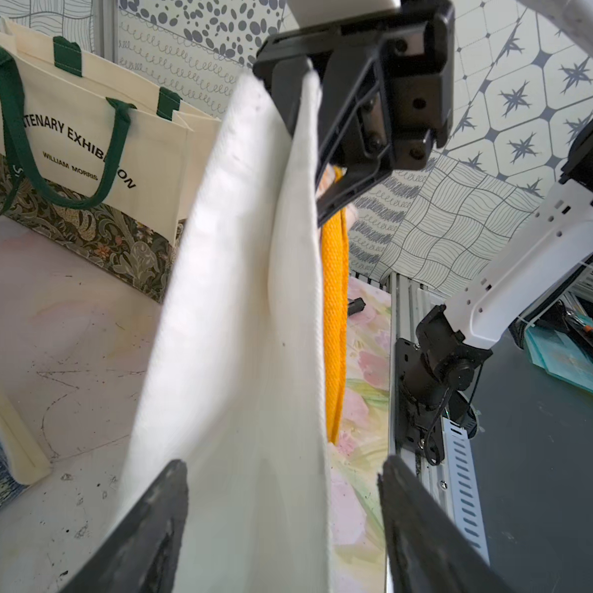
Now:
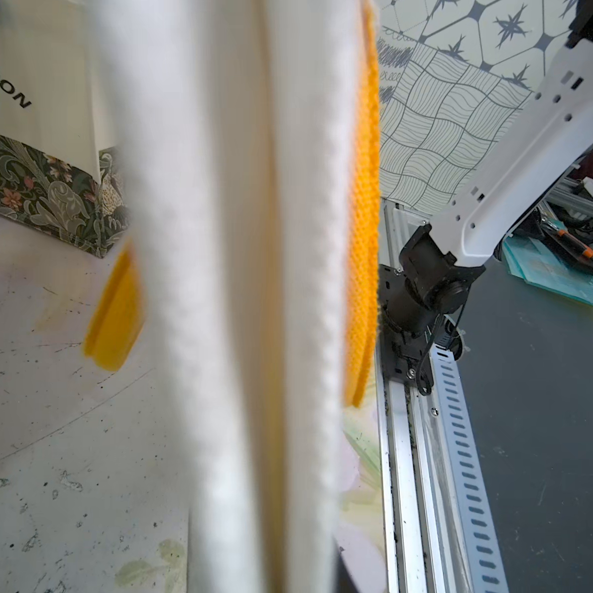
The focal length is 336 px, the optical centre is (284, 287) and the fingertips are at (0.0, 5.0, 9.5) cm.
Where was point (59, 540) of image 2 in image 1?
[102, 534]
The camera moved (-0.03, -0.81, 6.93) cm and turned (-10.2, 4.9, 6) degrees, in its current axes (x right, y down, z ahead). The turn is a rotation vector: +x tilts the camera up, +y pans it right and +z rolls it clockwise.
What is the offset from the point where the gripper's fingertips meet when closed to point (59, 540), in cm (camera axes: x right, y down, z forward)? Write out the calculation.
In image 1: (102, 534)
Lens distortion: small
With the camera's turn undone = (102, 534) rotated by (10.2, -4.9, -6) degrees = (109, 477)
Shift in y = 477 − 540 = -63 px
Pixels from centre = 477 − 287 = 190 px
Depth = (focal length × move down − pixels from centre × move ahead) / shift = (336 × (-0.81) − 190 × 6.93) / (-63) = (-272.16 − 1316.7) / (-63) = -1588.86 / (-63) = 25.2 cm
Right of the camera ≈ -16.9 cm
Down from the camera ≈ 17.9 cm
Offset = (right, down, depth) − fingertips = (-16.9, 17.9, 25.2) − (0.0, 5.0, 9.5) = (-16.9, 12.9, 15.7) cm
Between the fingers? no
